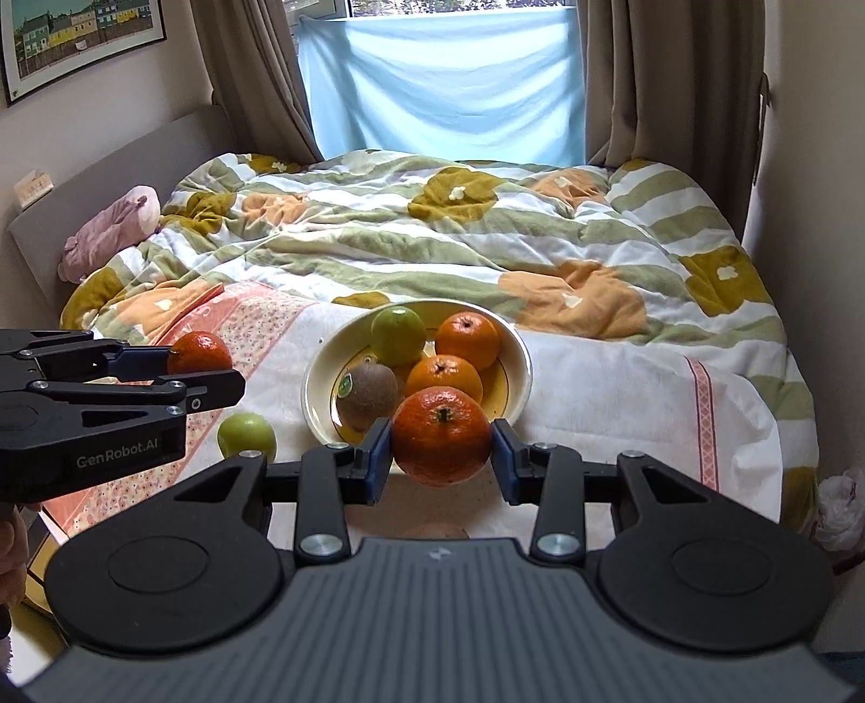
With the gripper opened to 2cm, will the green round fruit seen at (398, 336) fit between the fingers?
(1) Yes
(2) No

2

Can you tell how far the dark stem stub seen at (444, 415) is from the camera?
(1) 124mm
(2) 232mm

1

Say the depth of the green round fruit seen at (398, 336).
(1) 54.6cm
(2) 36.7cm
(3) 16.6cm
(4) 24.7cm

2

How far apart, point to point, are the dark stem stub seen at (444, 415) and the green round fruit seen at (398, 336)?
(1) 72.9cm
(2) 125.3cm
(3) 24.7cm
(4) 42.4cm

3

